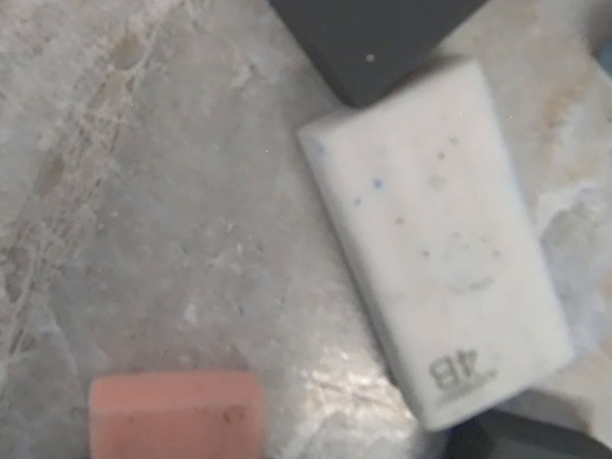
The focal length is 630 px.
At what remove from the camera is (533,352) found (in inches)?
3.94

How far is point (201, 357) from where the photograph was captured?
97 millimetres

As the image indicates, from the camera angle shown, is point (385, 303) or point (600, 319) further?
point (600, 319)

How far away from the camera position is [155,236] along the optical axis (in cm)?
9.0

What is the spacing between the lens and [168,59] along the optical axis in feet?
0.27

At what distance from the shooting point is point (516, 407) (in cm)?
11.4

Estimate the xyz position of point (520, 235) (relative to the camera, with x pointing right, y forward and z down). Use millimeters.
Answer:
(28, 95, 0)

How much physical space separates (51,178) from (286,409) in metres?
0.05

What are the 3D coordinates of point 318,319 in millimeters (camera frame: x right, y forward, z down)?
(1, 101, 12)

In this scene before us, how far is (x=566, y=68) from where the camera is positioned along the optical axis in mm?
100

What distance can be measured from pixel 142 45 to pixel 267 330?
0.04 meters

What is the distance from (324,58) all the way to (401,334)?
0.04 metres

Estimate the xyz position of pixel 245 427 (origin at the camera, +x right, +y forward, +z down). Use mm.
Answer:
(-9, 92, 25)

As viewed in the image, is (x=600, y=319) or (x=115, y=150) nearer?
(x=115, y=150)

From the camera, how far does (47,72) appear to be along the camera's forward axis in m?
0.08

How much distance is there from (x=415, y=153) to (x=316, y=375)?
0.04m

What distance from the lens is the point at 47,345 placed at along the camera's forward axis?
0.09 meters

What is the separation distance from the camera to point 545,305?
3.88 inches

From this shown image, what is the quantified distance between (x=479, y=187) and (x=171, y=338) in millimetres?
48

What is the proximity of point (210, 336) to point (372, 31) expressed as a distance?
4.8cm
